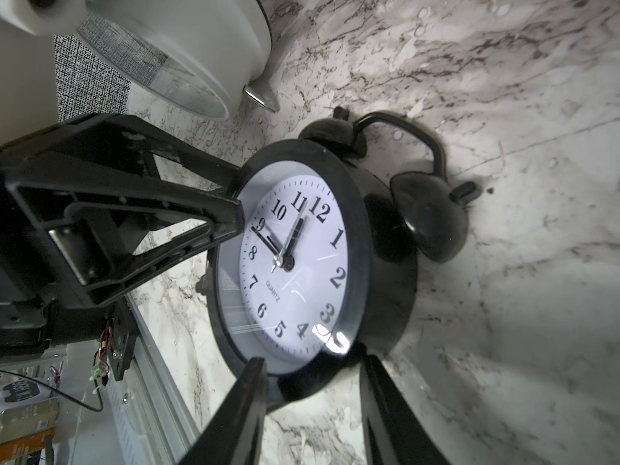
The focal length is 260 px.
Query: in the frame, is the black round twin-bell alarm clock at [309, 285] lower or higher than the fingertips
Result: Higher.
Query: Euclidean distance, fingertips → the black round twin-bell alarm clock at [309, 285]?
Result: 3.1 centimetres.
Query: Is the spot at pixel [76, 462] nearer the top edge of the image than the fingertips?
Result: No.
